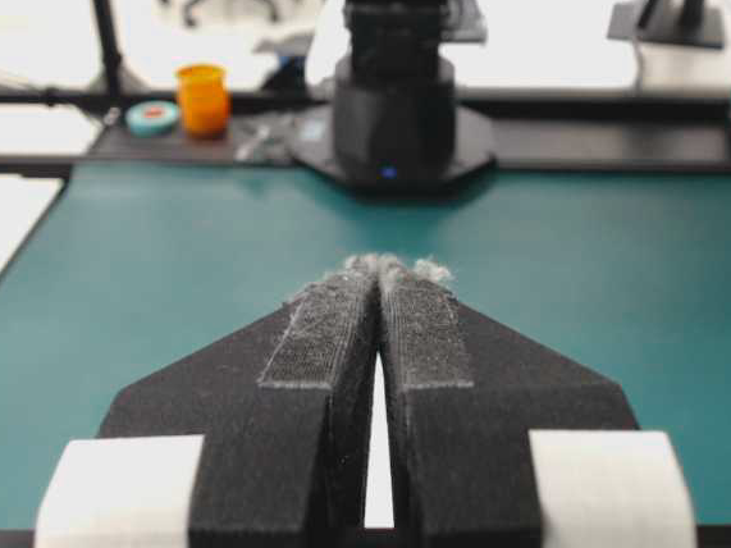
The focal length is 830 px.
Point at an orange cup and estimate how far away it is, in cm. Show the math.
Location: (201, 92)
Edges: (178, 102), (228, 96)
Span in pixels = sqrt((228 - 178)**2 + (102 - 96)**2) = 50 px
Actual span ~ 5.6 cm
Depth = focal length * actual span / span in pixels = 830 * 5.6 / 50 = 93.0 cm
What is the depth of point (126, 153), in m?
0.902
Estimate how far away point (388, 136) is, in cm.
80.2
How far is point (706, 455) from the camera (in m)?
0.514
